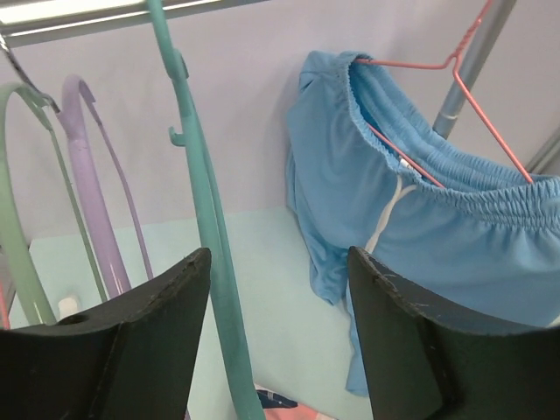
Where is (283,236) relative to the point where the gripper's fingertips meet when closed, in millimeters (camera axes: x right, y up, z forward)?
(2, -34, 581)

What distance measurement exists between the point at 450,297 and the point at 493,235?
0.139 meters

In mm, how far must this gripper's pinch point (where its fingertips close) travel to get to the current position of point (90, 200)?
117

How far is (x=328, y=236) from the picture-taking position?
615 mm

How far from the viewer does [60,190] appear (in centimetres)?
61.3

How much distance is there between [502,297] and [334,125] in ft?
0.970

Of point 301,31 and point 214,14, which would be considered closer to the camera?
point 214,14

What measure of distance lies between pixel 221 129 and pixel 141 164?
0.528ft

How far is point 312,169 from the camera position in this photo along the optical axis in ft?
1.839

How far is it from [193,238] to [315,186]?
0.302 metres

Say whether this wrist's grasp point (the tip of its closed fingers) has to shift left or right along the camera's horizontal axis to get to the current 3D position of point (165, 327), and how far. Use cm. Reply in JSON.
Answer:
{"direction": "left", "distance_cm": 3.0}

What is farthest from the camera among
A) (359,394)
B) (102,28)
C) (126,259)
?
(126,259)

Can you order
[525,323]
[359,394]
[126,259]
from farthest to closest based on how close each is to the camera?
[126,259] → [359,394] → [525,323]

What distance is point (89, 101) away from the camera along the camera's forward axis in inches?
19.24

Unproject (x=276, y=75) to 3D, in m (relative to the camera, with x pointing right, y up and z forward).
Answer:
(-0.009, 0.207, 0.516)

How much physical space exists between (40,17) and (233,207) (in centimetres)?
60.4

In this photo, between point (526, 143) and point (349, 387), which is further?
point (526, 143)

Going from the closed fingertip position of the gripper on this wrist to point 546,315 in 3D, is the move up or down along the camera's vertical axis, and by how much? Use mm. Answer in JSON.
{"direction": "down", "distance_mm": 90}

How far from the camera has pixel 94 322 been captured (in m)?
0.072

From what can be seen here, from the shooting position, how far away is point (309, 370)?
1.878ft

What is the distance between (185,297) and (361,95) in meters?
0.392

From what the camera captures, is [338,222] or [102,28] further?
[338,222]

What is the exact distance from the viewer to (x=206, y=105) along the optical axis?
0.533m

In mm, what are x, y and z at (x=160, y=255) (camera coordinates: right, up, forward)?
(-251, -89, 699)

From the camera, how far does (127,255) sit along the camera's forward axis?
2.291ft

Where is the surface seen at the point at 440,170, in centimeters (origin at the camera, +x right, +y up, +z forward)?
(18.2, 4.9, 39.2)

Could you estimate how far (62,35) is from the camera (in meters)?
0.163
